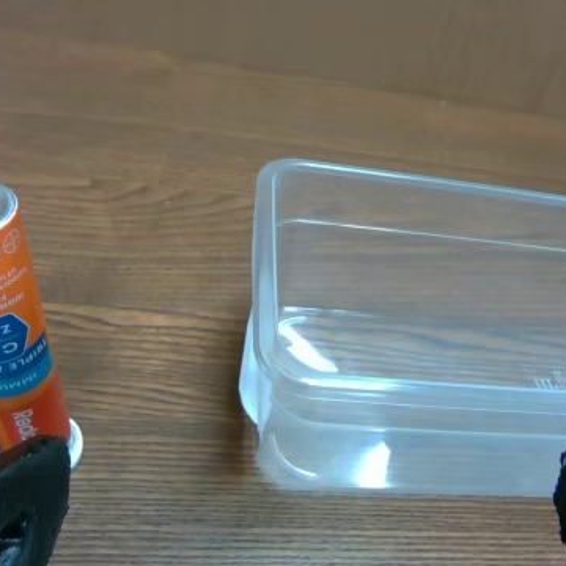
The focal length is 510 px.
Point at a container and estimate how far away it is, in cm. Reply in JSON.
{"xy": [483, 313], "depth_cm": 32.3}
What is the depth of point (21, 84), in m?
0.440
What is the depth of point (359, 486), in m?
0.240
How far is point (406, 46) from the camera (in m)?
0.561
